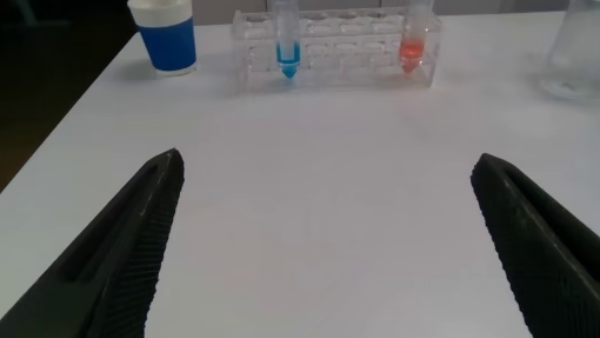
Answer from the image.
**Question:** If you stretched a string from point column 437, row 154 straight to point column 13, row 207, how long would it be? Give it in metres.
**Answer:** 0.385m

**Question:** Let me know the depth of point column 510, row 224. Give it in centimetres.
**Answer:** 9.8cm

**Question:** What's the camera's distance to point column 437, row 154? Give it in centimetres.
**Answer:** 36.4cm

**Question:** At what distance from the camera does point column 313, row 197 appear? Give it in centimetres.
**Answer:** 32.5cm

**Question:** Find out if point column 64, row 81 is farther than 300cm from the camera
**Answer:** no

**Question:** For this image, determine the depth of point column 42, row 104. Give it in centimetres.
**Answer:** 198.8cm

